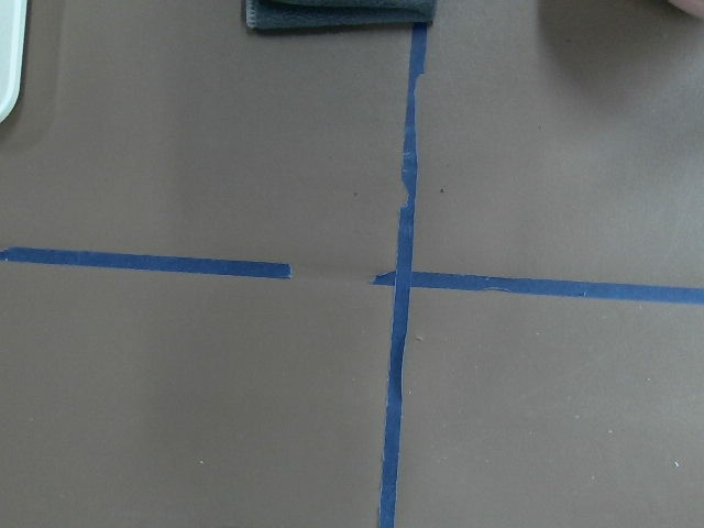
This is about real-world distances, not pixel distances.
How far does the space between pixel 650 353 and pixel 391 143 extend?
8.25 inches

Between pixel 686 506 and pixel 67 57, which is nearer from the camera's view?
pixel 686 506

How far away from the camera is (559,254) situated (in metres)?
0.321

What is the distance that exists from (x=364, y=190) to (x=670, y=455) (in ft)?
0.828

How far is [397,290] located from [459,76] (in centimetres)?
14.3

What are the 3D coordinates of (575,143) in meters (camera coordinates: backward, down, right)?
(-0.323, -0.076, 0.141)

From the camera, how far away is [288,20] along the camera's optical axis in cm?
32.4

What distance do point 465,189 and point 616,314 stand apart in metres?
0.122

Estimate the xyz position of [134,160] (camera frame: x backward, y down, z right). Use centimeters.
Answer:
(-33.1, -6.7, -14.2)

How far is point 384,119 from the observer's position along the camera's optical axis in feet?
1.074

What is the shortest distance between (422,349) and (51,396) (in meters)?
0.241

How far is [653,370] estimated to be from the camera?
317 mm

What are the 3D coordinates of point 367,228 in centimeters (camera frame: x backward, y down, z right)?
(-32.5, -2.2, 0.9)

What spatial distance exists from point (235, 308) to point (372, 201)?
4.37 inches

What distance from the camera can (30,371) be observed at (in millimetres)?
329

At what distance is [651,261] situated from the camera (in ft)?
1.047

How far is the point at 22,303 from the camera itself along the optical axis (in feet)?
1.084

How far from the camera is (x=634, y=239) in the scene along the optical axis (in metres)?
0.320

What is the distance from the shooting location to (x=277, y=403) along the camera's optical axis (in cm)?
32.3
